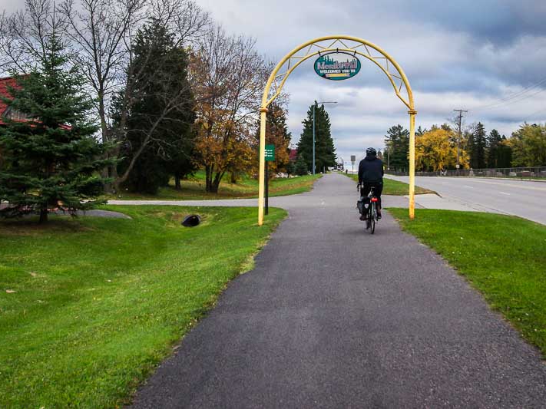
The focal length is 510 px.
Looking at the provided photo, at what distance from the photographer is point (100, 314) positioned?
7624mm

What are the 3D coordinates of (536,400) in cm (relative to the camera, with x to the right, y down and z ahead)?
(201, 150, 383)

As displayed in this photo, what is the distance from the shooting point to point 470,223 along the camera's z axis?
44.1 ft

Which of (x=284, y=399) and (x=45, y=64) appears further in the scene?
(x=45, y=64)

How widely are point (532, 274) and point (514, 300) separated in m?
1.83

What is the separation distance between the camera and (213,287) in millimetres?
7636

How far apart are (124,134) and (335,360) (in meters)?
33.3

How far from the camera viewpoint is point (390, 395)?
395 centimetres

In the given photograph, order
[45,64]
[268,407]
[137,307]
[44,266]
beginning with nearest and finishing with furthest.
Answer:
1. [268,407]
2. [137,307]
3. [44,266]
4. [45,64]

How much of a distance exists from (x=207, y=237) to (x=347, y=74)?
22.0 ft

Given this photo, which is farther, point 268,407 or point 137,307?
point 137,307

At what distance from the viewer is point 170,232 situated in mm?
20314

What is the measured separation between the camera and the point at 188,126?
137ft

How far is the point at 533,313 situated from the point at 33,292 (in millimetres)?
8939

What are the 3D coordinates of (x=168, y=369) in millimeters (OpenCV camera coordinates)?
(-952, 1505, 4617)

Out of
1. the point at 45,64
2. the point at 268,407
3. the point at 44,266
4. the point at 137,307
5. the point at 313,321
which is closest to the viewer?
the point at 268,407

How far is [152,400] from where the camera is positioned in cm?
401

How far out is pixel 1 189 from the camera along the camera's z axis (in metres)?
15.1

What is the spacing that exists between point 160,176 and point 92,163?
82.5 ft

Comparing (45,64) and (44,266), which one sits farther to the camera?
(45,64)

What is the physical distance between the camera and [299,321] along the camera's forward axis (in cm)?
591

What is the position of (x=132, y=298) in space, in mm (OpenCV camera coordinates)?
(-2338, 1572, 8433)

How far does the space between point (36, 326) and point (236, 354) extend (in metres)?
4.17
